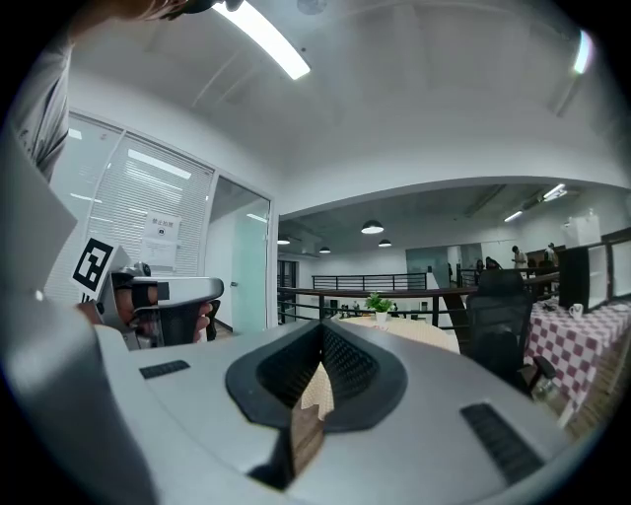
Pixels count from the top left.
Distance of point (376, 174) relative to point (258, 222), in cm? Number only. 180.9
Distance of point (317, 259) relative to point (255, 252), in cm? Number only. 628.3
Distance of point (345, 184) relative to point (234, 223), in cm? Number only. 180.3
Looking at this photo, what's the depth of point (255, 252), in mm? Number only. 2155
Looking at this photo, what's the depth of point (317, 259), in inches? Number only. 329.0
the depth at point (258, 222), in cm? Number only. 220.5
